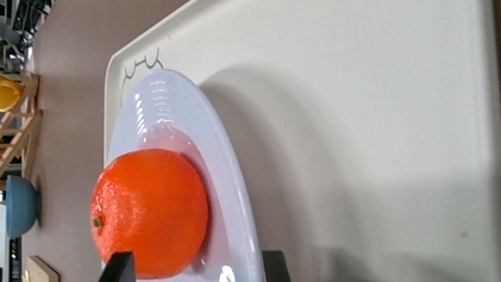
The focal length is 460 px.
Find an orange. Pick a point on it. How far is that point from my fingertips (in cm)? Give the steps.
Where the fingertips would meet: pixel (197, 273), depth ≈ 16.4 cm
Orange: pixel (149, 213), depth ≈ 23.6 cm
Forward = object depth - fingertip depth = 23.6 - 16.4 = 7.2 cm
Right of the fingertips ≈ -2.9 cm
Down from the fingertips ≈ -0.4 cm
Distance = √(forward² + right² + down²) = √(7.2² + (-2.9)² + (-0.4)²) = 7.8 cm
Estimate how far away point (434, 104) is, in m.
0.143
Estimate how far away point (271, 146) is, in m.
0.221
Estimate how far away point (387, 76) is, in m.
0.160
